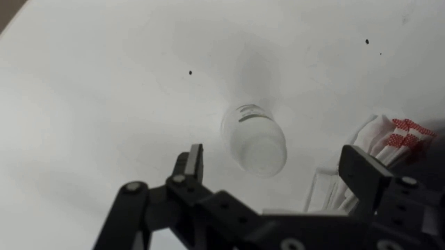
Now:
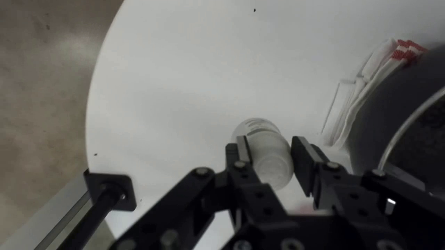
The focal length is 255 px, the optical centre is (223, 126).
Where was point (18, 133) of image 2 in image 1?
out of view
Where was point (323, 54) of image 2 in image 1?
[290, 134]
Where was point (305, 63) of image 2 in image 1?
hidden
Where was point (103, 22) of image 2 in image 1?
hidden
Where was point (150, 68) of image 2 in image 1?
[33, 153]
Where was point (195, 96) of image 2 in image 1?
[107, 192]
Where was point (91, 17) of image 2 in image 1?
hidden
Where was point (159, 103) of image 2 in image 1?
[50, 204]
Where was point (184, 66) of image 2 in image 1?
[87, 149]
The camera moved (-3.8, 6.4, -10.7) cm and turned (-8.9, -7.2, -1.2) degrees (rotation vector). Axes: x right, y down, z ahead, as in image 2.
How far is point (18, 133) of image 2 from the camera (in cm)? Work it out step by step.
Match in image 1: out of view, so can't triangulate
Depth by eye ≈ 150.3 cm
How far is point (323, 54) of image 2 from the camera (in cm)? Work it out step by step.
Match in image 1: (290, 134)
Lens distortion: small
Corrected for the turn = (290, 134) rotated by (8.9, 7.2, 1.2) degrees = (327, 95)
Shift in y = 95 − 54 = 41 px
Pixels from centre = 95 − 126 = -31 px
Depth = (focal length × move down − pixels from centre × move ahead) / shift = (255 × 6.4 − (-31) × (-10.7)) / 41 = (1632 − 331.7) / 41 = 1300.3 / 41 = 31.7 cm
